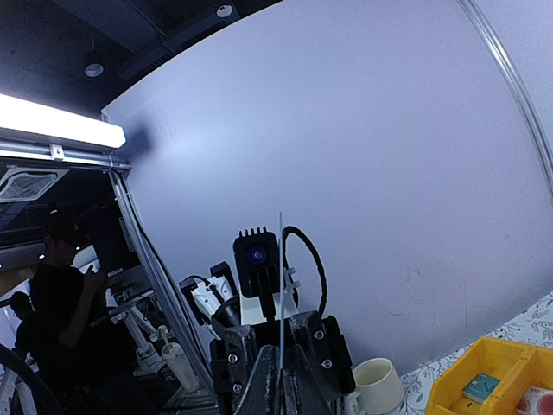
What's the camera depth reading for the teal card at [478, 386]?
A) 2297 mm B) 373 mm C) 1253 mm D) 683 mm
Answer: B) 373 mm
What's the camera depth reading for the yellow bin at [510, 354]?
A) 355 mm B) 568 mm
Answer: A) 355 mm
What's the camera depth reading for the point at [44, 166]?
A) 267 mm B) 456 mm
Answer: B) 456 mm
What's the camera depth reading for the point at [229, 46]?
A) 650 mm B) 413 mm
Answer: A) 650 mm
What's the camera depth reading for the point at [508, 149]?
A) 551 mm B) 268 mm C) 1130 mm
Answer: A) 551 mm
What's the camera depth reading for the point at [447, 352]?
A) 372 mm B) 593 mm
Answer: B) 593 mm
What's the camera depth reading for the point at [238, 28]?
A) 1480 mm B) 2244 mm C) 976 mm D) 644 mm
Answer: D) 644 mm
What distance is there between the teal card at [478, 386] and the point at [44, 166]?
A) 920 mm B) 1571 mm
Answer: A) 920 mm
